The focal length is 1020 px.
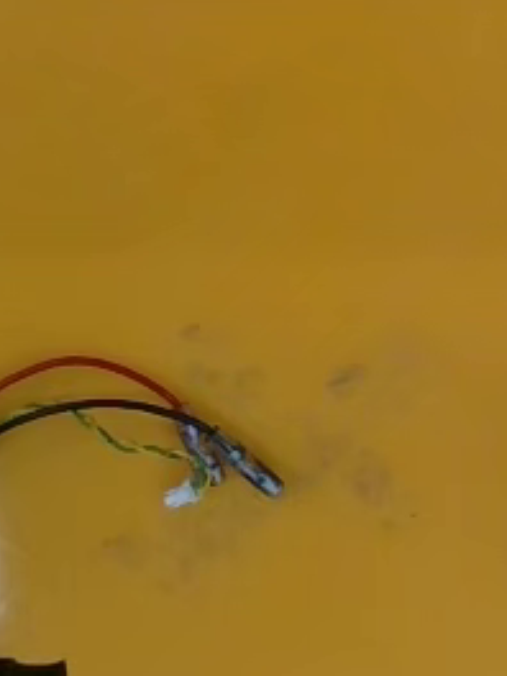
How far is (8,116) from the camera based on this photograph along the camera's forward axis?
22.3cm

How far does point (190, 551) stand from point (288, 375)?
0.055m

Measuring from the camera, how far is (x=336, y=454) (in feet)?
0.833

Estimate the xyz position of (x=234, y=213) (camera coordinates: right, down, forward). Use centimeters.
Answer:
(-0.4, -2.9, 23.0)

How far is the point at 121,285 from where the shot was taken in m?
0.239

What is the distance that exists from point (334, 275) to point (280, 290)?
13mm

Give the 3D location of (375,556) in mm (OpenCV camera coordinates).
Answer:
(31, 55, 266)

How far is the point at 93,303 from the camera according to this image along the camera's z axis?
241mm

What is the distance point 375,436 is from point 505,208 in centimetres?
6.5

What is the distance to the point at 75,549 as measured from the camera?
269 mm

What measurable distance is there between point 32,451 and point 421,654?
0.115 m

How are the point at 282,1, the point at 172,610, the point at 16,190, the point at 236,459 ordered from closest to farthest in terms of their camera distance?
the point at 282,1, the point at 16,190, the point at 236,459, the point at 172,610

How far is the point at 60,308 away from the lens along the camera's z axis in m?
0.242

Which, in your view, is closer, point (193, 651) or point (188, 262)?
point (188, 262)

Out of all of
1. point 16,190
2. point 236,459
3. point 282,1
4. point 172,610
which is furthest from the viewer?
point 172,610

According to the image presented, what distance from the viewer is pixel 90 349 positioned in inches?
9.66

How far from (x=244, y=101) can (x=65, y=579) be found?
0.439 ft

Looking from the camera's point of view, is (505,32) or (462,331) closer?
(505,32)

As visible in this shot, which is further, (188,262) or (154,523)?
(154,523)

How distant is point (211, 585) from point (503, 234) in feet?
0.386

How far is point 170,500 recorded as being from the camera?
258mm

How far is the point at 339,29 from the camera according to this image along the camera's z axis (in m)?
0.212

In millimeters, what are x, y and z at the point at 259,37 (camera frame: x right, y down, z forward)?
(1, -65, 213)
